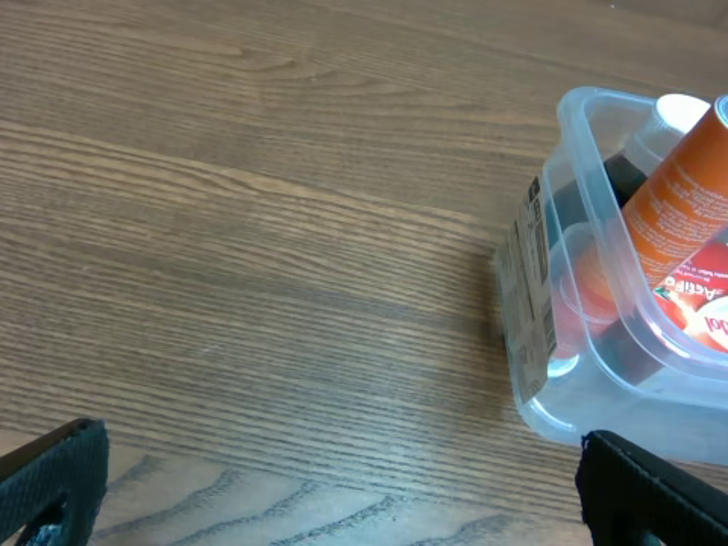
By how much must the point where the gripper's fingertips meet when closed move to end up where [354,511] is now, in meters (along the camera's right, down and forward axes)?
(0.001, 0.058, 0.093)

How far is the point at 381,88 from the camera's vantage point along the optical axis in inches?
13.96

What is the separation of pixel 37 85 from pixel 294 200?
0.172 metres

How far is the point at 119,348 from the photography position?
0.670ft

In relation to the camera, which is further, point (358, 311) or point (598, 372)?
point (358, 311)

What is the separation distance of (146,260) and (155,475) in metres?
0.101

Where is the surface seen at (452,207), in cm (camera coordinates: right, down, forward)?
(5.3, -4.0, 29.9)

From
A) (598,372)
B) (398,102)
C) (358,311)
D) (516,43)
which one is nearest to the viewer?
(598,372)

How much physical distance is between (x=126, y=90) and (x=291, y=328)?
192mm

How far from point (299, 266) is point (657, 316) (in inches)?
6.18

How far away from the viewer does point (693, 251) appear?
168 millimetres

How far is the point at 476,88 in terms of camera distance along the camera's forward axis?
38.3 centimetres

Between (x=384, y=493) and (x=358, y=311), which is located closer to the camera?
(x=384, y=493)

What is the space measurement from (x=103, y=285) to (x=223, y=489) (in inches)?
4.21

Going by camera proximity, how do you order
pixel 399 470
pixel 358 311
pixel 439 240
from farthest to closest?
pixel 439 240, pixel 358 311, pixel 399 470

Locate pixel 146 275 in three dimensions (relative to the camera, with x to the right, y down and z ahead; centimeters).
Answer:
(-10.3, 0.1, 22.7)

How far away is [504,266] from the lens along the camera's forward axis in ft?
0.871

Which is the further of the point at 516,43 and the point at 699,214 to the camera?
the point at 516,43

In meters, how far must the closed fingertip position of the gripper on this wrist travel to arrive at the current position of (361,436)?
0.117

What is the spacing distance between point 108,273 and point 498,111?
28.9 cm

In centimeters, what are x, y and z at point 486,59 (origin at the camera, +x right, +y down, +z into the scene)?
(10.0, -17.6, 41.0)

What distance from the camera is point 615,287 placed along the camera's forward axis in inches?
6.24

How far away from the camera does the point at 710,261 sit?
0.878 feet

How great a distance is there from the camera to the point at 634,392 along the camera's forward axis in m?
0.173

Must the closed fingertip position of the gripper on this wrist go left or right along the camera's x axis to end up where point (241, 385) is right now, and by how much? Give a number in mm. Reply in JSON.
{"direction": "left", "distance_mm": 47}

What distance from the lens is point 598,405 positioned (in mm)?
196

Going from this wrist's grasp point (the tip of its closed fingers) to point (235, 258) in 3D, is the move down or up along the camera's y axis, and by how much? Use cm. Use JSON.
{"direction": "up", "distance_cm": 4.1}
